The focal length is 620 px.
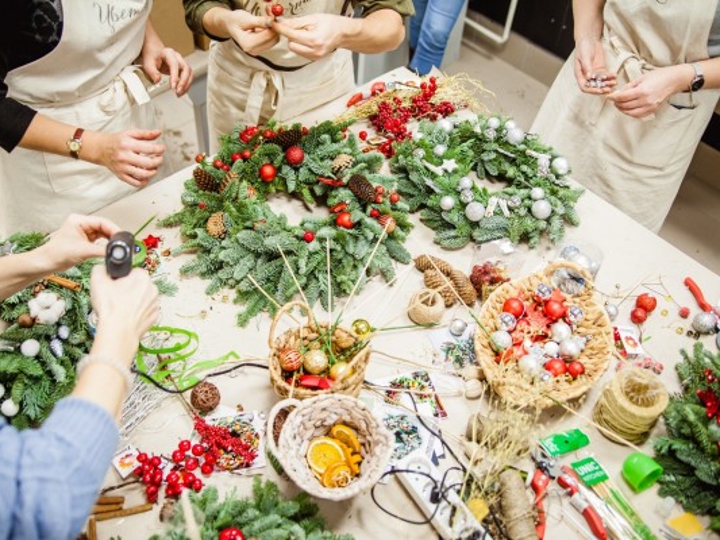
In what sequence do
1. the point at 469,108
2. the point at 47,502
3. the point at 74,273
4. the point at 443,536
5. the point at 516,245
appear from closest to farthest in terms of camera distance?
1. the point at 47,502
2. the point at 443,536
3. the point at 74,273
4. the point at 516,245
5. the point at 469,108

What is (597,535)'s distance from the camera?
1157mm

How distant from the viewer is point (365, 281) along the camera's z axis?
5.03 feet

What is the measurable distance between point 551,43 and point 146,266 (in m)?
3.04

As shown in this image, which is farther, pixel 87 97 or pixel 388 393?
pixel 87 97

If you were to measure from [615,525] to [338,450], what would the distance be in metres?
0.53

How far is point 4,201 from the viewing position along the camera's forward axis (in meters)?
1.74

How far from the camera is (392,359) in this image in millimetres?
1402

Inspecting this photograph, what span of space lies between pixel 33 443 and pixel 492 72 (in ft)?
12.1

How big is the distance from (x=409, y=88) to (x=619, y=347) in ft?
3.49

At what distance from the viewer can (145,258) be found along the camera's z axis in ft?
4.98

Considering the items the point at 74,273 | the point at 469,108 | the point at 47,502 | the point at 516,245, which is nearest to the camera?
the point at 47,502

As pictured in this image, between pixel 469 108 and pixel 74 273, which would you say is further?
pixel 469 108

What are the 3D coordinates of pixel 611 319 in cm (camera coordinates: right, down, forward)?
(61, 12, 150)

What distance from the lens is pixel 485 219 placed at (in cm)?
164

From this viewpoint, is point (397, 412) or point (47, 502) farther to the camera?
point (397, 412)

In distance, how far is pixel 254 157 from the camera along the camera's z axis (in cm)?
165

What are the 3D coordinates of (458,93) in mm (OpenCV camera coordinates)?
(325, -581, 2042)

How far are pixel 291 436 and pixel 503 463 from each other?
1.30 ft

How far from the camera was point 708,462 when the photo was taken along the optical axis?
1.17 metres

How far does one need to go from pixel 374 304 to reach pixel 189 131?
230 centimetres

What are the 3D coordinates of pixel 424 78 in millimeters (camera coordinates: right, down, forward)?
(217, -641, 2075)

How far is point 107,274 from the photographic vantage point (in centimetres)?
105
